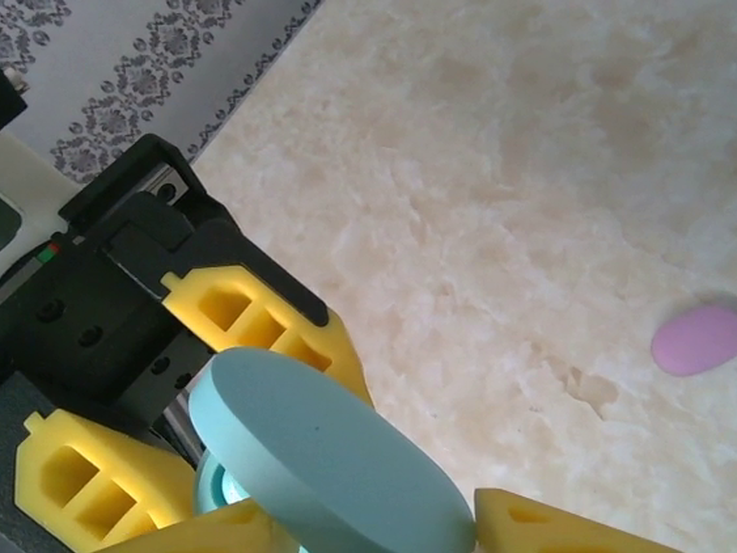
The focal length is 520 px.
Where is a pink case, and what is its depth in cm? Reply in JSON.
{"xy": [701, 338], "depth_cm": 35.4}
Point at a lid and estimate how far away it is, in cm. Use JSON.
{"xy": [329, 478], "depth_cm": 8.3}
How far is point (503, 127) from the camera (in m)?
0.478
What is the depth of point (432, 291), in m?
0.469
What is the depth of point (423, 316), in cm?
46.7
